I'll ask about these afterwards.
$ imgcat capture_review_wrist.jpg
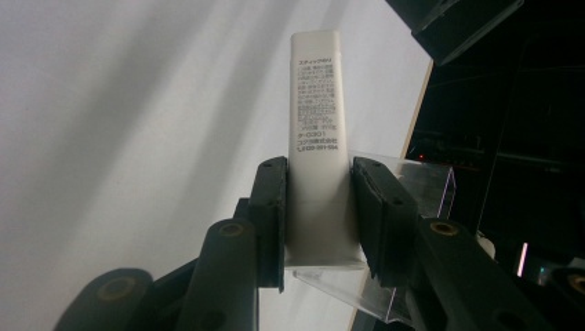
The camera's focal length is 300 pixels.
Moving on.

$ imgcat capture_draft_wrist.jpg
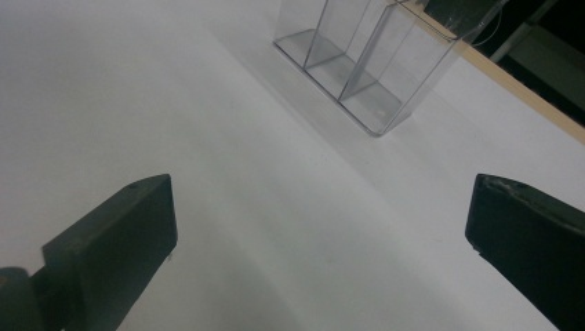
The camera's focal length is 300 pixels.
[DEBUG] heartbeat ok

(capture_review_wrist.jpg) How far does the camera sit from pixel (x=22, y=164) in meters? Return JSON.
{"estimate_m": 0.104}
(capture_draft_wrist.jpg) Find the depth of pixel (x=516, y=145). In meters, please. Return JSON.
{"estimate_m": 0.273}
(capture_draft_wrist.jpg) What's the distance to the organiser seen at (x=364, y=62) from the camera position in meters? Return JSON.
{"estimate_m": 0.205}
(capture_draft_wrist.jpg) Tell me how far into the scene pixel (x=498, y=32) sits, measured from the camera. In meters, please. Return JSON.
{"estimate_m": 1.529}
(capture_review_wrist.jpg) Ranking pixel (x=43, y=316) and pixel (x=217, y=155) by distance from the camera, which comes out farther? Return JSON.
{"estimate": "pixel (x=217, y=155)"}
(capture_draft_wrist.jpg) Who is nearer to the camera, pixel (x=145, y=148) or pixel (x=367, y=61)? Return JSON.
{"estimate": "pixel (x=145, y=148)"}
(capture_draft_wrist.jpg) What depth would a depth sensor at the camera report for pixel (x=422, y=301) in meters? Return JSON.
{"estimate_m": 0.165}
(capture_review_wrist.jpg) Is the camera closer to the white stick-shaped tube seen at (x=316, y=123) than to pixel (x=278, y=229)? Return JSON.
{"estimate": false}
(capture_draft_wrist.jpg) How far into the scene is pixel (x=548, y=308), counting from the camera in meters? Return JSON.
{"estimate_m": 0.068}
